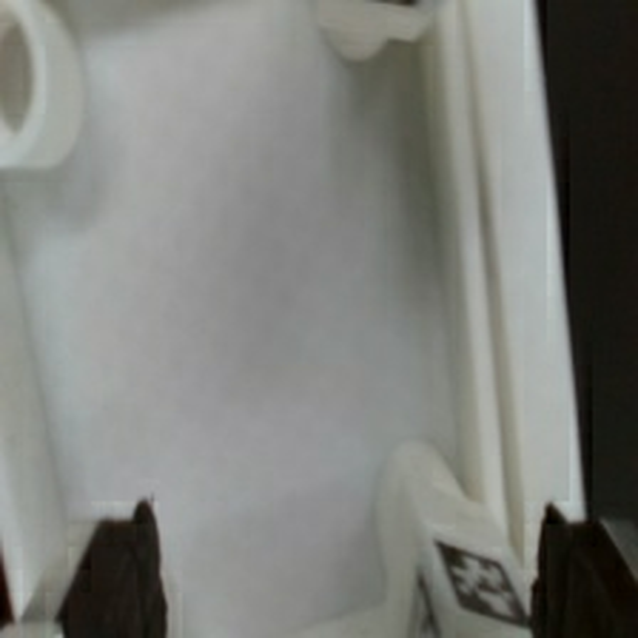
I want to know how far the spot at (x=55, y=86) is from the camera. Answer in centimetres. I'd estimate 13.8 centimetres.
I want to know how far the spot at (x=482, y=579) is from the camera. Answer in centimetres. I'd estimate 11.7 centimetres.
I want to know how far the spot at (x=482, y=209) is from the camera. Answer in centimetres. I'd estimate 14.3 centimetres.
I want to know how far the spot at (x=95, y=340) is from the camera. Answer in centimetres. I'd estimate 16.5 centimetres.
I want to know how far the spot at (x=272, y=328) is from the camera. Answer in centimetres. I'd estimate 16.9 centimetres.
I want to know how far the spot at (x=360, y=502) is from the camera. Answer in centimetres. I'd estimate 17.8 centimetres.
